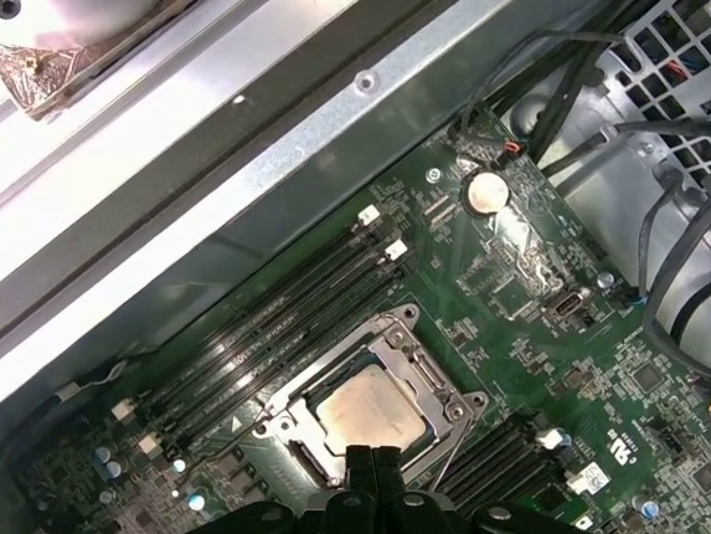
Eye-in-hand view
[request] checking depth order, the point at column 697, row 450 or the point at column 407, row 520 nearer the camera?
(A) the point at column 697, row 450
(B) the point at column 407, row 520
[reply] (B) the point at column 407, row 520
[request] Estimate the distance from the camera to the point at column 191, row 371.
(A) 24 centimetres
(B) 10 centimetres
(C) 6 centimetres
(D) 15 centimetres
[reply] (A) 24 centimetres
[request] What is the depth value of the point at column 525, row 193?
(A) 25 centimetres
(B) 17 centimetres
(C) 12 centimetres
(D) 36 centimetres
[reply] (A) 25 centimetres
